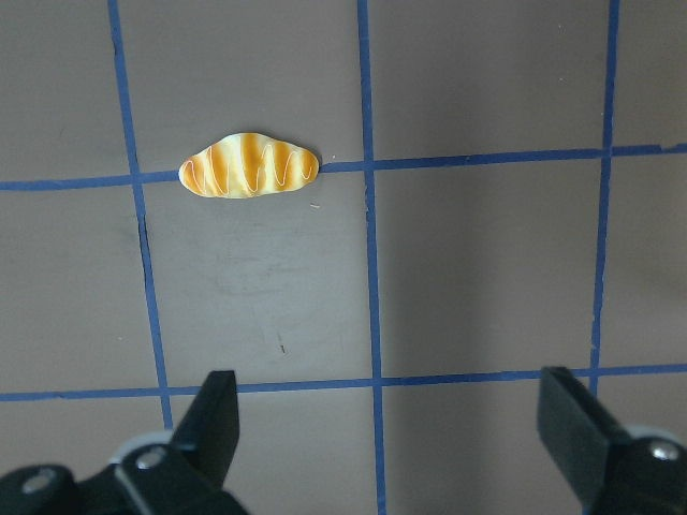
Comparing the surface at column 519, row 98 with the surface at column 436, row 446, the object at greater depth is the surface at column 436, row 446.
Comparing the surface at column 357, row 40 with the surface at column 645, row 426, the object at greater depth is the surface at column 645, row 426.
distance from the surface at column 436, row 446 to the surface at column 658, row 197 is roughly 14.1 inches
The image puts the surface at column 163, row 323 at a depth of 21.6 inches.
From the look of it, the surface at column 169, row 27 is 19.0 inches from the camera.
